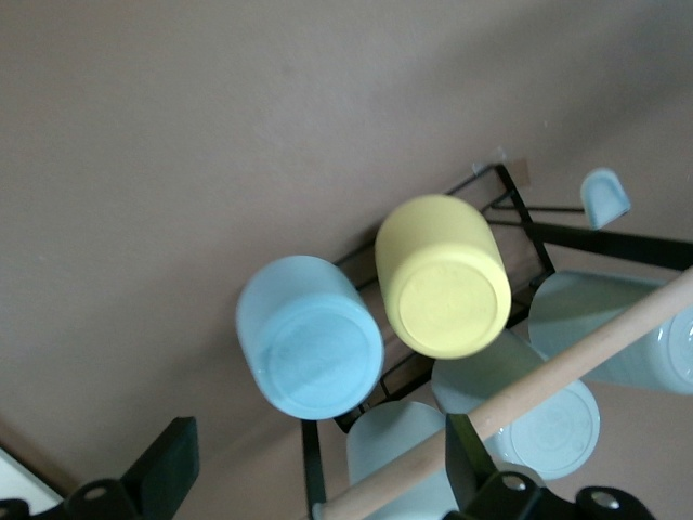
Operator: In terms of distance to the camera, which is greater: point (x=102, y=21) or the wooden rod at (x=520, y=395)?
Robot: point (x=102, y=21)
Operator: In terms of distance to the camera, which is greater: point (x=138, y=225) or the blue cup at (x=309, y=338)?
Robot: point (x=138, y=225)
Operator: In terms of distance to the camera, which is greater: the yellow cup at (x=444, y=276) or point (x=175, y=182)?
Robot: point (x=175, y=182)
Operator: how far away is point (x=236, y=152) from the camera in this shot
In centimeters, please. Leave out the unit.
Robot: 31.8
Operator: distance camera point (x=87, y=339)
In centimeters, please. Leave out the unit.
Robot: 32.1
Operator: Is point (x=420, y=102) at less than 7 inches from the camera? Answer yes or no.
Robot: no
